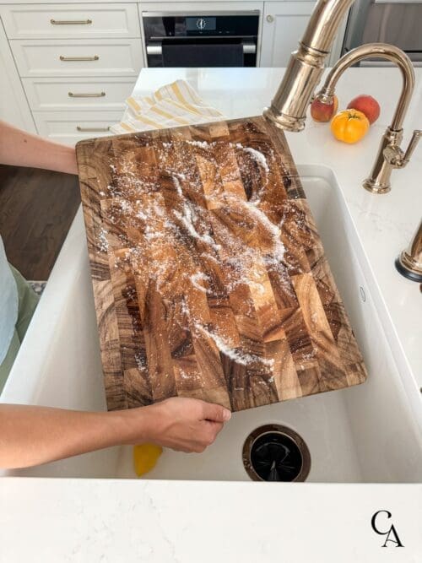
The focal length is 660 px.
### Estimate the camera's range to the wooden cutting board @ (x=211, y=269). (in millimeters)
around 1129 mm

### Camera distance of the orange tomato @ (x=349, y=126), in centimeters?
around 132.3 cm

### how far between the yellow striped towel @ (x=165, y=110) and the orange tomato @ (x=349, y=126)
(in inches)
around 15.8 in

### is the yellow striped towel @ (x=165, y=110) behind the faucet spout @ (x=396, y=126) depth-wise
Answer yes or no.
yes

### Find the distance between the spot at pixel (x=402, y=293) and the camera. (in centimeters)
around 106.3 cm

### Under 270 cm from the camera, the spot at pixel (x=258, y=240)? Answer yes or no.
yes

